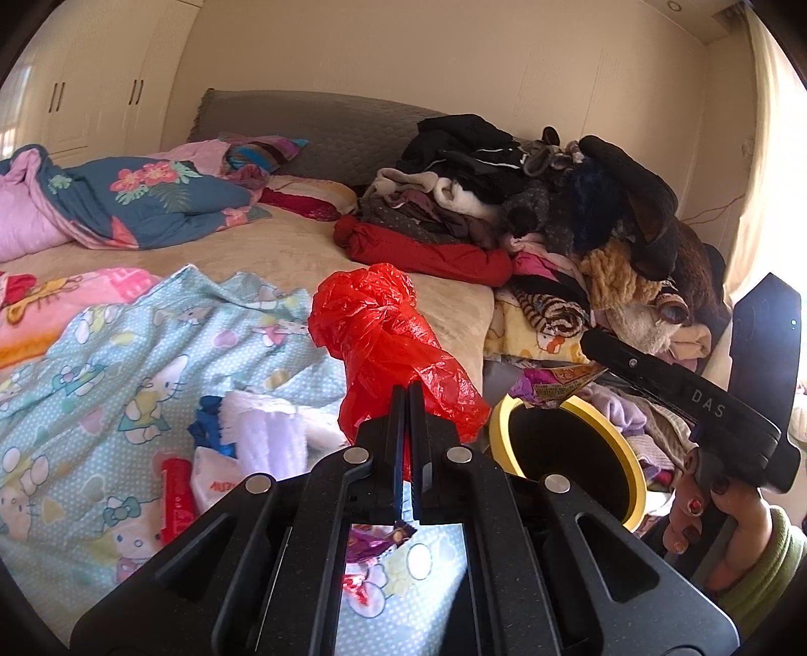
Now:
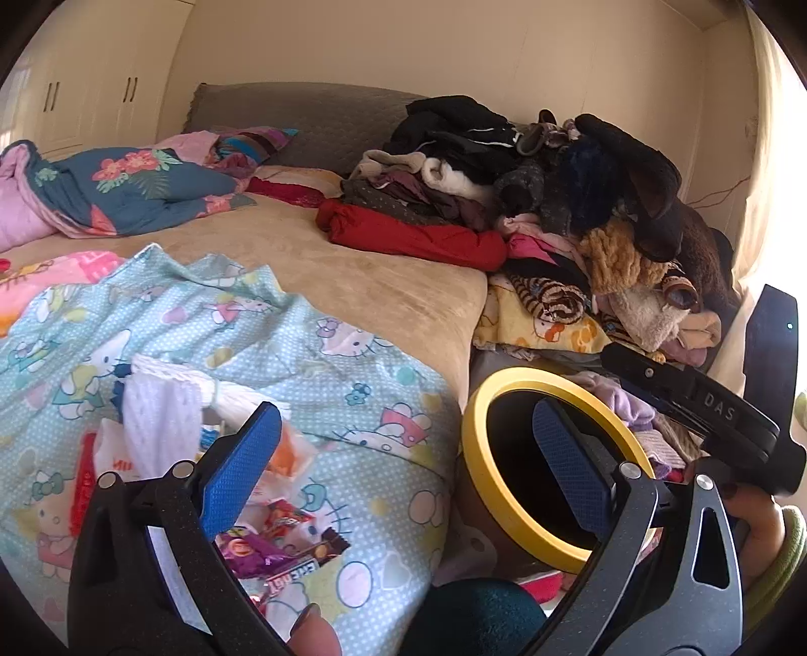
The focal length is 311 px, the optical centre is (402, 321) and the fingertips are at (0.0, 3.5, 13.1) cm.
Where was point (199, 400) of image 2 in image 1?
[303, 428]
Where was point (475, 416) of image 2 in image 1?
[501, 428]
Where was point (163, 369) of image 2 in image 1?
[257, 401]
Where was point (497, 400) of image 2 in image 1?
[514, 413]
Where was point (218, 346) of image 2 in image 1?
[273, 369]
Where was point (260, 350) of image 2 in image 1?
[314, 373]
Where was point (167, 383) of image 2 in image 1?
[276, 416]
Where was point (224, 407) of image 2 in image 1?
[312, 431]
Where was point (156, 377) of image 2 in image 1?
[263, 411]
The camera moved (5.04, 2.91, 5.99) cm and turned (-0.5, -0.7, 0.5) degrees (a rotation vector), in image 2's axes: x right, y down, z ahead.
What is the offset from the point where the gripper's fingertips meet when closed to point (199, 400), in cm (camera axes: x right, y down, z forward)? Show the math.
Match in image 1: (303, 428)
Lens distortion: too large to triangulate
Estimated depth: about 15.0 cm
Right of the camera: about -11.9 cm
Down from the camera: about 4.6 cm
Offset = (right, down, depth) - fingertips = (-11.9, 4.6, 15.0) - (0.0, 3.5, 13.1) = (-11.9, 1.1, 1.9) cm
Between the fingers? no
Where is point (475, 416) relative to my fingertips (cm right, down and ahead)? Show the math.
Match in image 1: (501, 428)
Lens distortion: too large to triangulate
Estimated depth: about 26.4 cm
Right of the camera: about 6.5 cm
Down from the camera: about 8.5 cm
Offset = (right, down, depth) - fingertips = (6.5, 8.5, 26.4) - (0.0, 3.5, 13.1) = (6.5, 5.0, 13.3) cm
Between the fingers? no
